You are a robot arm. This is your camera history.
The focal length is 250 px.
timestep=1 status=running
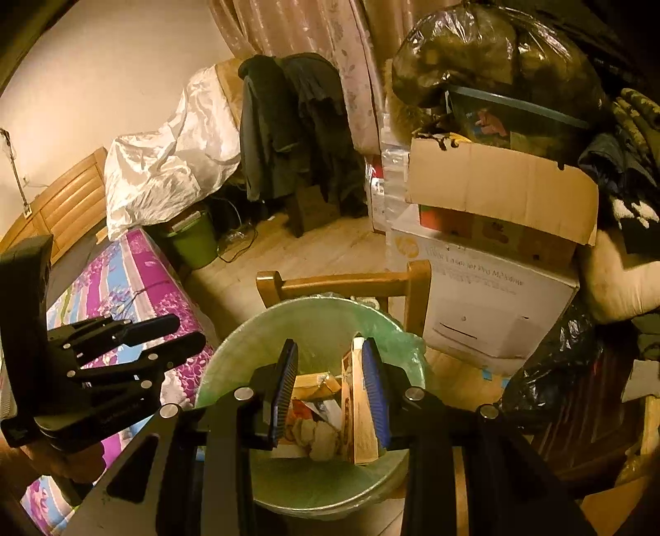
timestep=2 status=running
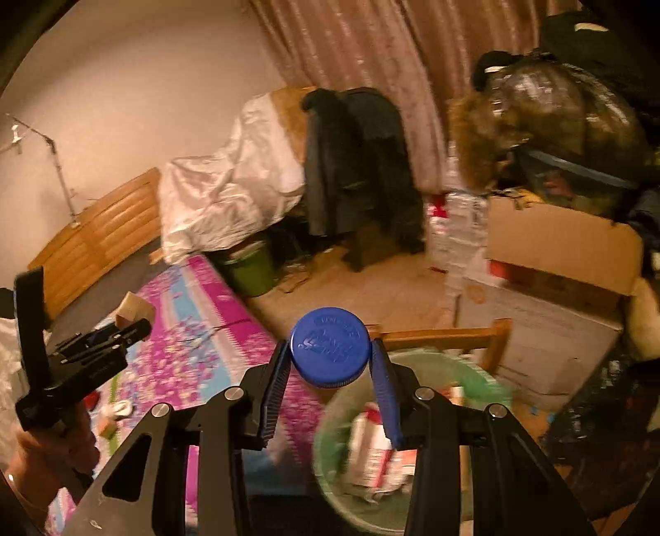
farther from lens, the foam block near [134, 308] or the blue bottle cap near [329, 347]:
foam block
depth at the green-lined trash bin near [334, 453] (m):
0.268
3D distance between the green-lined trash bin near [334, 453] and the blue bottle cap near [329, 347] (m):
0.239
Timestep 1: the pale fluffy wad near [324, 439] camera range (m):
0.279
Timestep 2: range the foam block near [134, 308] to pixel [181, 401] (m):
0.280
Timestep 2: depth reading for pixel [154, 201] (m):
1.579
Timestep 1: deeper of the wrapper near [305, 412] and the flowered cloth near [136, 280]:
flowered cloth
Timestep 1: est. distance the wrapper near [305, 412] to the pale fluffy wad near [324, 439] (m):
0.058
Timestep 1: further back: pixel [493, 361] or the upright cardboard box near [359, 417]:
pixel [493, 361]
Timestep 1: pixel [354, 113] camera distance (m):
0.940
